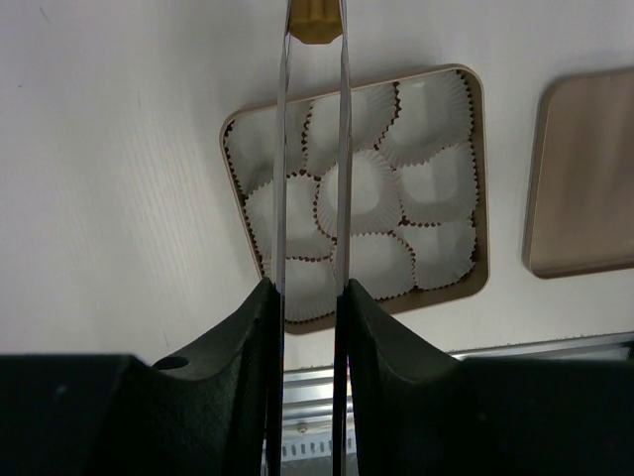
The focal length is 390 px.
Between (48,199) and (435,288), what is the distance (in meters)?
0.339

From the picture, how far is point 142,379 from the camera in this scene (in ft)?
0.113

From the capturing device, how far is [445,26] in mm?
296

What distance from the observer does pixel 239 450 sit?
2.68 inches

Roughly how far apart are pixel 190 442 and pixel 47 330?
0.407 meters

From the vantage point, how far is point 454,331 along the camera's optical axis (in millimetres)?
408

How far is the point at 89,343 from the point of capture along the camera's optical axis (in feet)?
1.240

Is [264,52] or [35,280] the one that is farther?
[35,280]

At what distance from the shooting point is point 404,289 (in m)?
0.349

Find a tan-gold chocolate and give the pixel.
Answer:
(315, 23)

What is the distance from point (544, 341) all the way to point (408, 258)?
0.716ft

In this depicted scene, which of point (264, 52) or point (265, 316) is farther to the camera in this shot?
point (264, 52)

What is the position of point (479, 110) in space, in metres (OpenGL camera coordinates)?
(0.113, 0.090, -0.269)

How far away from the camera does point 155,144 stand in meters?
0.311

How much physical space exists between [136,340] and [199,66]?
26.2 centimetres

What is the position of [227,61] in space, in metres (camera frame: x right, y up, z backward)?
(-0.068, 0.134, -0.292)

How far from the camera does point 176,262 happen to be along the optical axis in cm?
35.2

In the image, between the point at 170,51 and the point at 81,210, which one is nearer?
the point at 170,51
